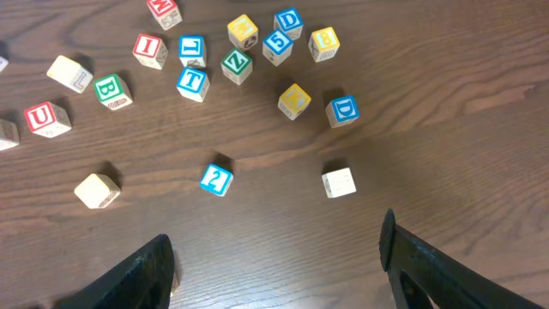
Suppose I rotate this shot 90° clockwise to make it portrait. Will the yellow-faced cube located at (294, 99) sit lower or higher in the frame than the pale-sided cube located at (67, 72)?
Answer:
lower
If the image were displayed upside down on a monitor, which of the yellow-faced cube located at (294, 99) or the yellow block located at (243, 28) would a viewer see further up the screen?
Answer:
the yellow-faced cube
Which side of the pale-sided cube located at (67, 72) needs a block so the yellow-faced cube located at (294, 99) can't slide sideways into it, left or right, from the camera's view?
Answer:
right
